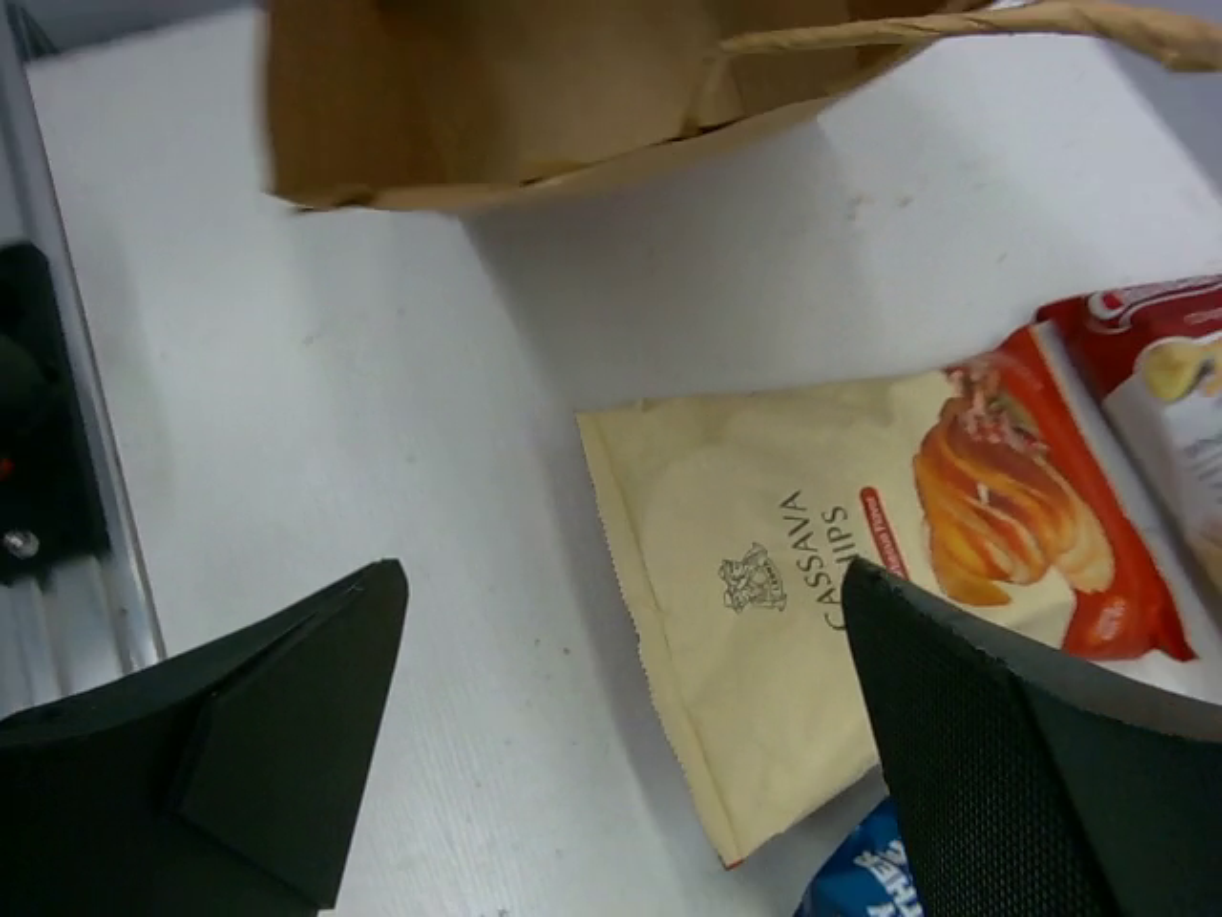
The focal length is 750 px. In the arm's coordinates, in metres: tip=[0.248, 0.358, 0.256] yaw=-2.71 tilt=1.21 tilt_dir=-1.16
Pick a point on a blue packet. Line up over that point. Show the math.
Blue packet: at (863, 879)
Spot straight below the gripper: (604, 664)
Gap right in the image ~ 0.099 m
Gap up in the image ~ -0.086 m
Image right, in the arm's axes = (cos(yaw), sin(yaw)) = (cos(-2.71), sin(-2.71)) = (-0.908, -0.418)
Image up, in the arm's axes = (-sin(yaw), cos(yaw)) = (0.418, -0.908)
Move = gap right * image right + gap up * image up = 0.099 * (-0.908, -0.418) + (-0.086) * (0.418, -0.908) = (-0.126, 0.037) m
Target = tip + move = (0.248, 0.358) + (-0.126, 0.037) = (0.122, 0.395) m
Distance to move = sqrt((-0.126)**2 + 0.037**2) = 0.131 m
Already lined up (within 0.02 m)? 0.131 >= 0.02, so no
